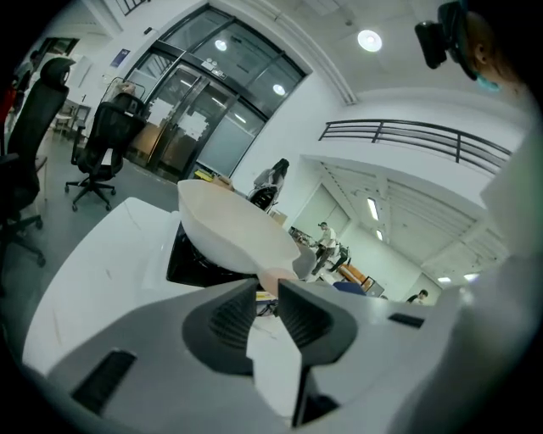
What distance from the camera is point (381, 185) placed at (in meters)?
1.91

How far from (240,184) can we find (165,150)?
1.80 meters

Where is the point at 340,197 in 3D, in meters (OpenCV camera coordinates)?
(2.601, -0.711, 4.330)

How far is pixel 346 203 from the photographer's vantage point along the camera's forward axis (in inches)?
181.68

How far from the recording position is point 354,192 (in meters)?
2.76

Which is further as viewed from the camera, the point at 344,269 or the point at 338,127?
the point at 344,269

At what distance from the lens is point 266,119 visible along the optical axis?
2581 millimetres

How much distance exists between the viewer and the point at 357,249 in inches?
190.68

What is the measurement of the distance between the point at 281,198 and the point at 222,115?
7.977ft

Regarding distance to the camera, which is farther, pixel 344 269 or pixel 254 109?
pixel 344 269

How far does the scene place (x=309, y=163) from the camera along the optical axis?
3.27m

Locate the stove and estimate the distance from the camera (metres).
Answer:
(191, 261), 0.229 metres

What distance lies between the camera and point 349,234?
5353mm

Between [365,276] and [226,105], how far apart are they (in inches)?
274.60

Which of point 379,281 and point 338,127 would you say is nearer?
point 338,127

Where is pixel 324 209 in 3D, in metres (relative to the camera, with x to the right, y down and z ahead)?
(1.985, -0.270, 4.429)

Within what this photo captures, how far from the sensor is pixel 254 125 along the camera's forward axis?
8.529 feet

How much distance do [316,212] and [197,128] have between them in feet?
13.65
